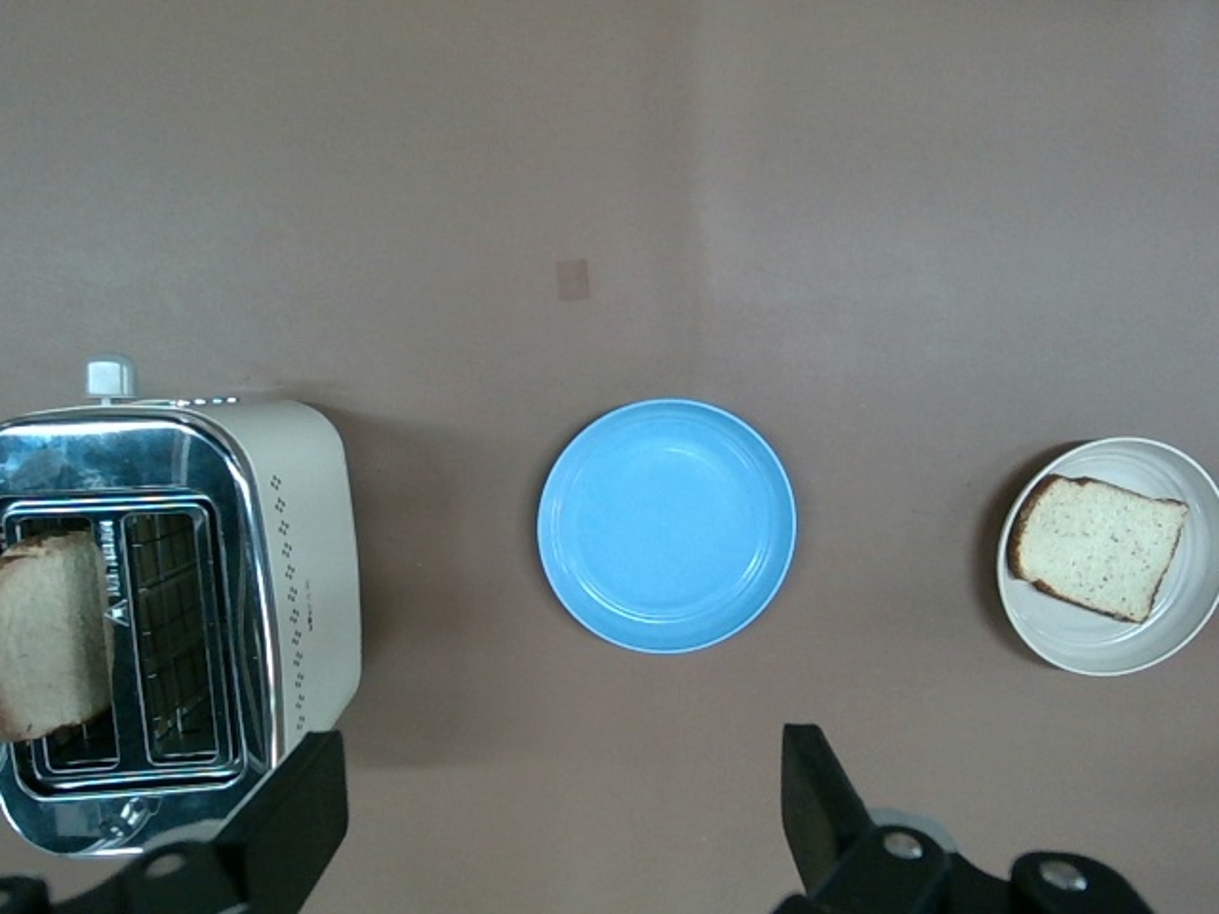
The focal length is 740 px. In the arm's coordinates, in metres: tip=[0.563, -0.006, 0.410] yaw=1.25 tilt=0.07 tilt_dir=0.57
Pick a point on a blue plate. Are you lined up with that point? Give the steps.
Blue plate: pixel (667, 518)
Where the gripper would land: (574, 477)
Error right in the picture ≈ 0.072 m
Error up in the picture ≈ -0.036 m
Picture right, in the arm's axes = (cos(yaw), sin(yaw)) = (cos(1.25), sin(1.25)) = (0.315, 0.949)
Picture up, in the arm's axes = (-sin(yaw), cos(yaw)) = (-0.949, 0.315)
Move = error right × picture right + error up × picture up = 0.072 × (0.315, 0.949) + (-0.036) × (-0.949, 0.315) = (0.057, 0.057) m
Target = tip + move = (0.563, -0.006) + (0.057, 0.057) = (0.620, 0.051) m
Length of the move = √(0.057² + 0.057²) = 0.081 m
Lined up (within 0.02 m)? 0.081 ≥ 0.02, so no
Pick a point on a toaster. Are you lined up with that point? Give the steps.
Toaster: pixel (214, 499)
Where the gripper would land: (574, 477)
Error right in the picture ≈ -0.189 m
Error up in the picture ≈ 0.018 m, ignoring height (the point only appears below the landing spot because of the viewpoint)
Picture right, in the arm's axes = (cos(yaw), sin(yaw)) = (cos(1.25), sin(1.25)) = (0.315, 0.949)
Picture up, in the arm's axes = (-sin(yaw), cos(yaw)) = (-0.949, 0.315)
Move = error right × picture right + error up × picture up = -0.189 × (0.315, 0.949) + 0.018 × (-0.949, 0.315) = (-0.077, -0.174) m
Target = tip + move = (0.563, -0.006) + (-0.077, -0.174) = (0.486, -0.180) m
Length of the move = √((-0.077)² + (-0.174)²) = 0.190 m
Lined up (within 0.02 m)? 0.190 ≥ 0.02, so no
